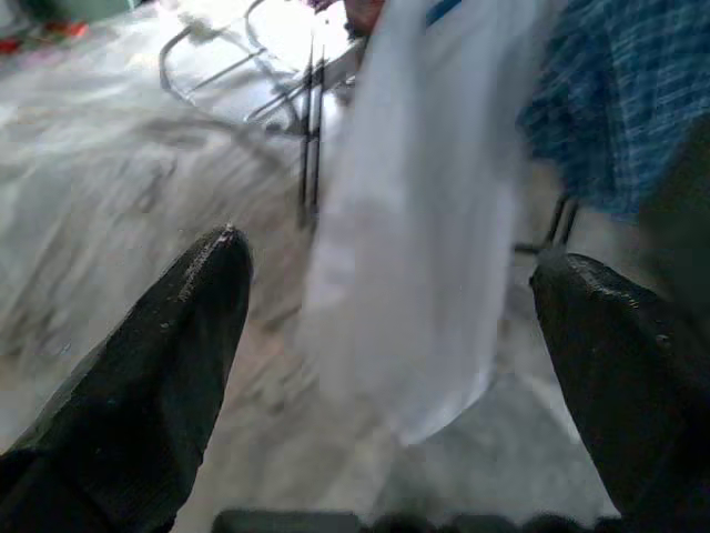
[request] closer one? the spot at (629, 43) / the spot at (114, 265)
[reply] the spot at (629, 43)
[request] How much distance lies between the spot at (245, 195) and the spot at (114, 265), point to point, in meters?
[reply] 0.355 m
[request] How far from the camera would you say the spot at (631, 333) is, in meters?
[reply] 0.068 m
[request] How far back from the lens is the spot at (546, 61), in meters?
[reply] 0.336 m
[request] closest to cam between the spot at (362, 415) and the spot at (245, 195)?
[reply] the spot at (362, 415)
[request] how far between the spot at (119, 197) and the spot at (546, 61)
Give it in meters.
[reply] 1.132 m
[request] Need depth of the spot at (119, 197) from the camera. Give it in meters.
[reply] 1.172 m
[request] Give an estimate of the distance between the spot at (362, 415) and the spot at (629, 43). Give it in meters.
[reply] 0.683 m
